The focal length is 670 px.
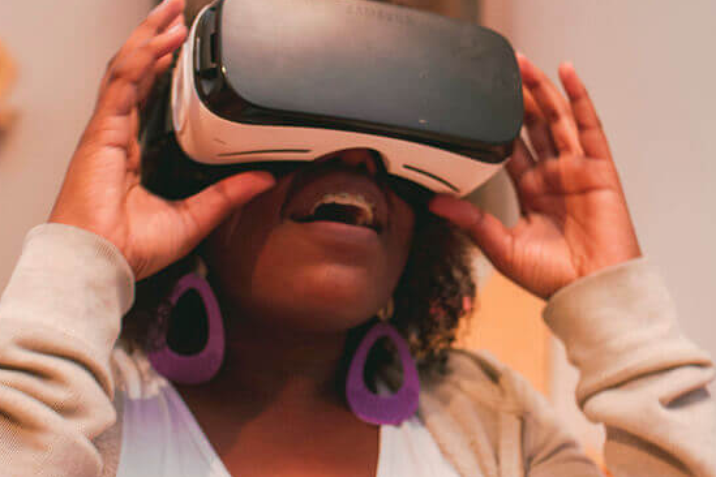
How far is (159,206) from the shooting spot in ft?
2.08

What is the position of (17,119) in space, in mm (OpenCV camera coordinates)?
(-497, -174, 979)

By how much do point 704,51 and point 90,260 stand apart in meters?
0.79

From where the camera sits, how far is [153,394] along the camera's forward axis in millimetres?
671

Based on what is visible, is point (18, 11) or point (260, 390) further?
point (18, 11)

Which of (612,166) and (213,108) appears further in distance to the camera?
(612,166)

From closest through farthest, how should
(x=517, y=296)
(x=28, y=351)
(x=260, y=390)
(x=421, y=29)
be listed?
(x=28, y=351), (x=421, y=29), (x=260, y=390), (x=517, y=296)

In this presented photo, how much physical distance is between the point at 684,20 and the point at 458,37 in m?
0.47

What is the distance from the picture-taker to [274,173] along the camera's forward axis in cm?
66

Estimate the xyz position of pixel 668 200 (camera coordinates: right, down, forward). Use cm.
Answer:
(44, -5, 95)

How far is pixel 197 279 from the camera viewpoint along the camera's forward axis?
2.35 ft

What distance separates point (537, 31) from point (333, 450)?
95 cm

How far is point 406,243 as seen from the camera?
0.73 metres

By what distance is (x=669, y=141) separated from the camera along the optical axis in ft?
3.11

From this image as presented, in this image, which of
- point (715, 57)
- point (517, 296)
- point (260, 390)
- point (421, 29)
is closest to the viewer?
point (421, 29)

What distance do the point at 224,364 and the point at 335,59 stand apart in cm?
36

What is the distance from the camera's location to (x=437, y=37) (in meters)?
0.60

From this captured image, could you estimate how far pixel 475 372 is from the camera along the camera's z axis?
2.79 ft

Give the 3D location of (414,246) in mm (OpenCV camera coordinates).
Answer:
(75, 11, 895)

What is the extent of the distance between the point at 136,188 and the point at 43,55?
1.57 ft

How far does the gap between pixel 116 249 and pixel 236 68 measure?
7.2 inches

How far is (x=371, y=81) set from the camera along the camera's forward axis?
0.56 metres

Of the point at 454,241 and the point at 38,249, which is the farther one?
the point at 454,241
